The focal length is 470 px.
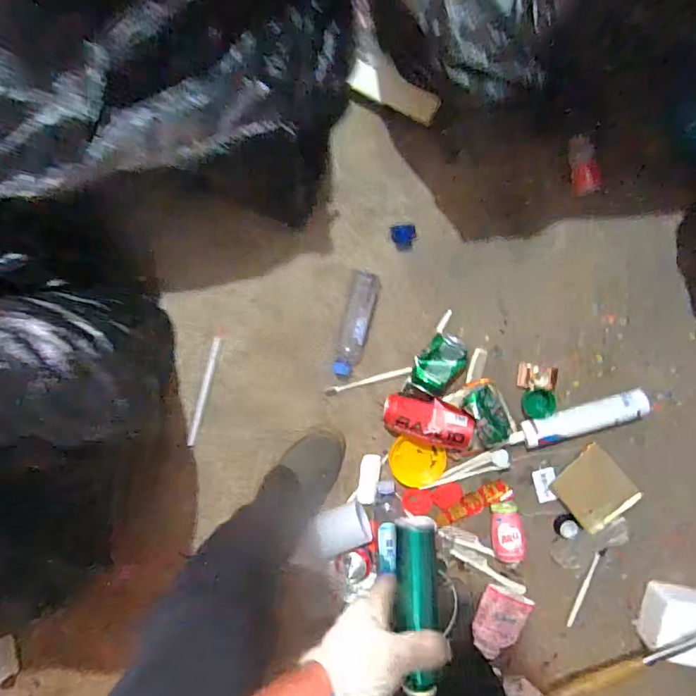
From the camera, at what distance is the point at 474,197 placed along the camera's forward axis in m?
0.81

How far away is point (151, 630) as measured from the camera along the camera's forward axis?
0.80m

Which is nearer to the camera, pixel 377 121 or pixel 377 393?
pixel 377 121

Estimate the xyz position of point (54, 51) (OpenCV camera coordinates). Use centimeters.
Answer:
(-38.9, -39.2, 62.0)

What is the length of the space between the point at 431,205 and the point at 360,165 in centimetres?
14.5

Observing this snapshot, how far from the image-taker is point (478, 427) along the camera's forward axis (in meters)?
0.83

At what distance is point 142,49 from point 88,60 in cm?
7.3

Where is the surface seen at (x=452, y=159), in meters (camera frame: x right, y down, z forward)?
(0.178, -0.321, 0.798)

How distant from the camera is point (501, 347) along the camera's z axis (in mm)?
877

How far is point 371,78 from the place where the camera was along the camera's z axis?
2.489 ft

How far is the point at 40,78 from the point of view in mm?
625

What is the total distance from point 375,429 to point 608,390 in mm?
440

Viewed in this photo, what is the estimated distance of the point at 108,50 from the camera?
2.063 feet

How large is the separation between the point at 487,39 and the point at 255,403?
70.4cm

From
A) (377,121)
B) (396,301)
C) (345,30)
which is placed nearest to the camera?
(345,30)

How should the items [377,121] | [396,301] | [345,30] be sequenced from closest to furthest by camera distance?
1. [345,30]
2. [377,121]
3. [396,301]

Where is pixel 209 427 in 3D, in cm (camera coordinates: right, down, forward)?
(-27.4, 15.7, 92.5)

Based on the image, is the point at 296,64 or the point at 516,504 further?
the point at 516,504

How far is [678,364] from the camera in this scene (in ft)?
2.78

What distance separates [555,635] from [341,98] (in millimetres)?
1094

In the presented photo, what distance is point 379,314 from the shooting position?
0.89 meters

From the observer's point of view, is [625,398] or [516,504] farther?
[516,504]

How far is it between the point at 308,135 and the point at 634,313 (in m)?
0.65
